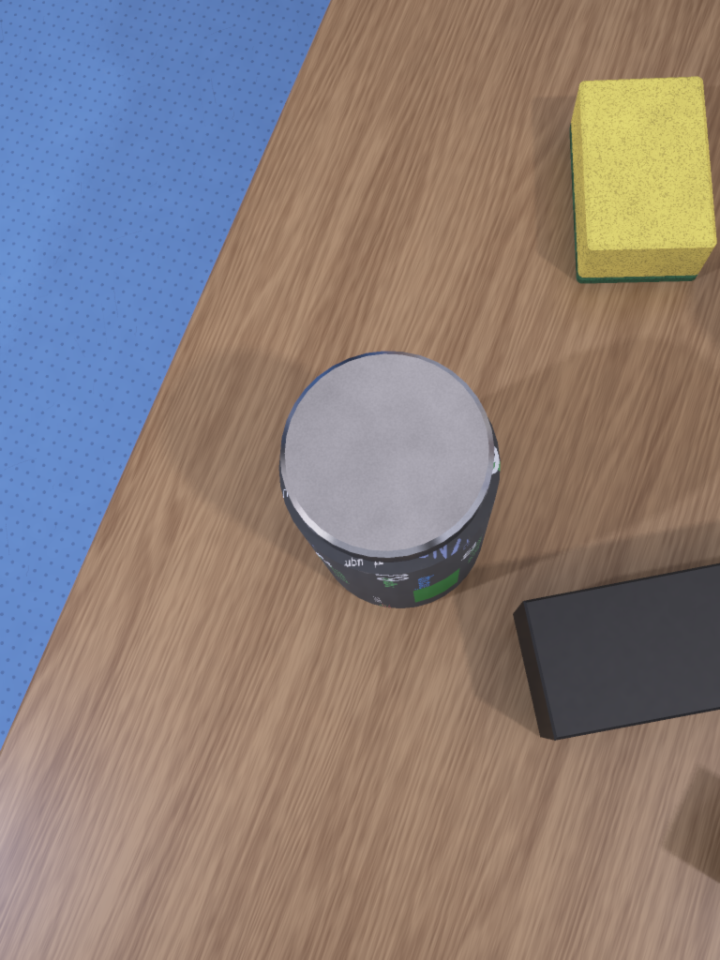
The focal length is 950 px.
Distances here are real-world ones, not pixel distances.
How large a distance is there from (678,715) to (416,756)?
0.123m

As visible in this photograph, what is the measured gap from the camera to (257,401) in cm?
49.2

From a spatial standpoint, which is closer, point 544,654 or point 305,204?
point 544,654

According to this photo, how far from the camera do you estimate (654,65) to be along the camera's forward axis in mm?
521

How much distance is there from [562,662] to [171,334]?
1.157 meters

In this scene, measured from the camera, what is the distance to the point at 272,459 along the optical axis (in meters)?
0.484

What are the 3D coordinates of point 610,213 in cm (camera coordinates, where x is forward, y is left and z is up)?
(45.9, -12.2, 12.9)

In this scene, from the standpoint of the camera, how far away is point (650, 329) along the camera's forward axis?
1.592 feet

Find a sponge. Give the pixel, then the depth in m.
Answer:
(641, 180), 0.462 m

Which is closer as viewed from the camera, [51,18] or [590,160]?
[590,160]

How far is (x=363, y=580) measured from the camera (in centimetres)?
37.2

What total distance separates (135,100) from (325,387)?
1.392m

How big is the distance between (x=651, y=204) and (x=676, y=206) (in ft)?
0.039

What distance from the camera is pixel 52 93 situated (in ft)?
5.140

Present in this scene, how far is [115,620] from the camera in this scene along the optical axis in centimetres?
47.0

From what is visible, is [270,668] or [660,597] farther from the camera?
[270,668]

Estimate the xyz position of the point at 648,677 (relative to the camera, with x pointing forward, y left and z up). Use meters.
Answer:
(0.390, -0.119, -0.081)

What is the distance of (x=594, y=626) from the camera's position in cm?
39.6
